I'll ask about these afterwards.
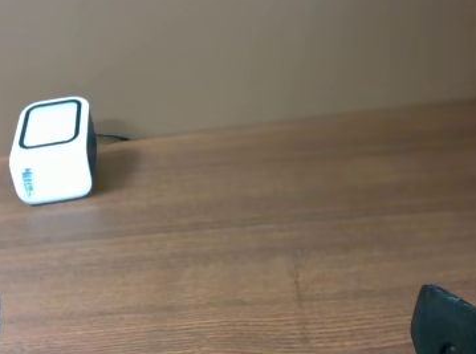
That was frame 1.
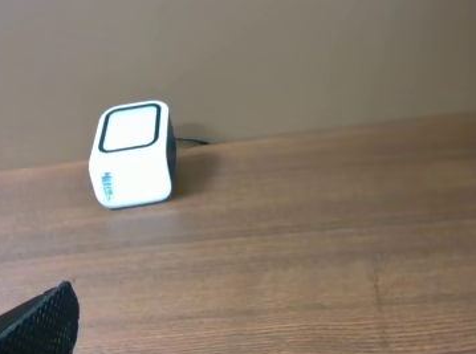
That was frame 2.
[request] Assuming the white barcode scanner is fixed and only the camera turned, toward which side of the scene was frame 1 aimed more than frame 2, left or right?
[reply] right
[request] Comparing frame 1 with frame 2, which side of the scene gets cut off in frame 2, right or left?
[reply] right
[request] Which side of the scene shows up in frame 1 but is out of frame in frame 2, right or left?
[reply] right
